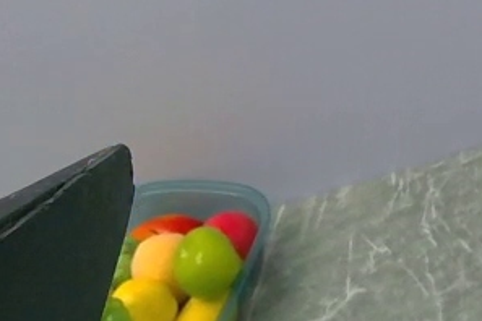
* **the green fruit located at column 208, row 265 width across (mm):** 70
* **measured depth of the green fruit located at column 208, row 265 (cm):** 67.0
